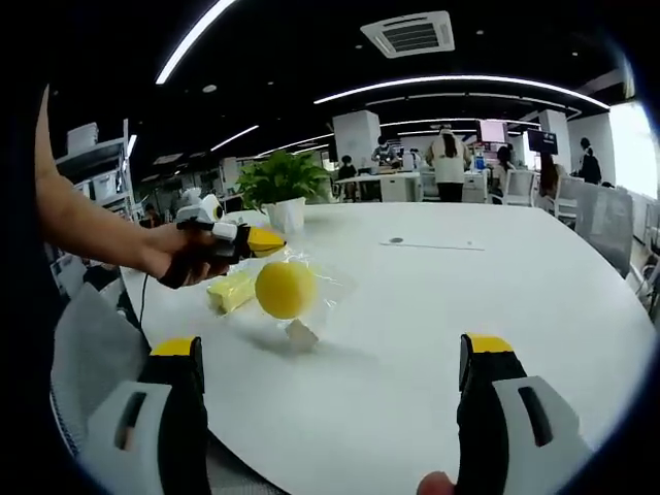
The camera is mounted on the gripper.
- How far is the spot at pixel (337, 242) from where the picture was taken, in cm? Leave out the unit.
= 66.1
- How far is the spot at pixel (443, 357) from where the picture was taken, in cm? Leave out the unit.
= 21.5
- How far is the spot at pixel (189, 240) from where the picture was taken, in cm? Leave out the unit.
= 25.5
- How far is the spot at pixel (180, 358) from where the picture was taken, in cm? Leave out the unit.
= 7.1
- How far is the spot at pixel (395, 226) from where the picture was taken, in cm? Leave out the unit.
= 72.9
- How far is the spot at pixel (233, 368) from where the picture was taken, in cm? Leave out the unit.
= 24.1
